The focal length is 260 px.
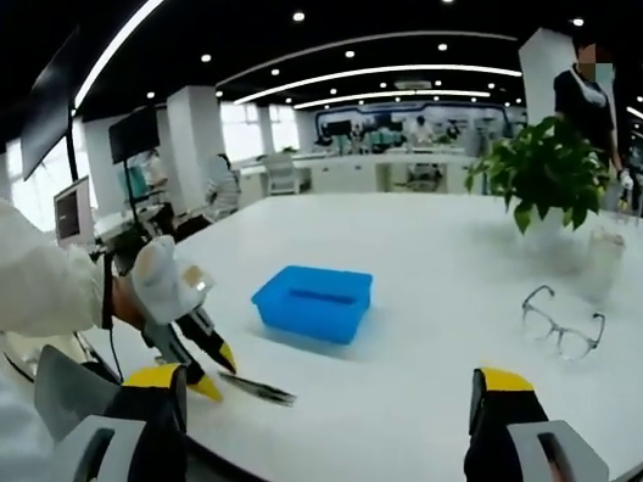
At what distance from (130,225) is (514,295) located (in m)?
2.413

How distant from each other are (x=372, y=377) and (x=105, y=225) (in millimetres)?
2619

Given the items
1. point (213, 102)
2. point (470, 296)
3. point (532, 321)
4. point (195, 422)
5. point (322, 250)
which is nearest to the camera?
point (195, 422)

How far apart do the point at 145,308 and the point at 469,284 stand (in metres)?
0.496

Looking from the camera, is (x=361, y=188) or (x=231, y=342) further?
(x=361, y=188)

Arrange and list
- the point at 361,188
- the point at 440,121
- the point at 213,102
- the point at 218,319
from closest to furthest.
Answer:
the point at 218,319 → the point at 361,188 → the point at 213,102 → the point at 440,121

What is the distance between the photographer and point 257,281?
0.539m

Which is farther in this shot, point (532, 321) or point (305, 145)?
point (305, 145)

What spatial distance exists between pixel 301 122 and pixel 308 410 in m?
6.063

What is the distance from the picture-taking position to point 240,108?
5100mm

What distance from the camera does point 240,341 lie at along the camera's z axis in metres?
0.366

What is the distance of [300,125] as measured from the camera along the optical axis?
18.119ft

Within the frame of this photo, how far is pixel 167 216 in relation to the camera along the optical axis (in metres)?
2.451

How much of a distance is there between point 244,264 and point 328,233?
26.2 cm

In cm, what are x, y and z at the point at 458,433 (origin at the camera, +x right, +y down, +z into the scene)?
(13.9, 19.6, 17.9)

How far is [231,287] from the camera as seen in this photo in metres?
0.525

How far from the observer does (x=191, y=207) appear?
171.49 inches

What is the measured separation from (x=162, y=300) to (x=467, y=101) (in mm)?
6331

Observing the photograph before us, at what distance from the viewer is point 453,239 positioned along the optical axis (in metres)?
0.605

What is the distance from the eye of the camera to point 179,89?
3.389m

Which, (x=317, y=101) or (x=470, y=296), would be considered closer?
(x=470, y=296)

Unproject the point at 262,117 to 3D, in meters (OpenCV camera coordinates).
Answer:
(-1.378, -2.874, 5.390)

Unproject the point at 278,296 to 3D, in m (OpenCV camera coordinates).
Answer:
(-0.076, 0.098, 0.443)
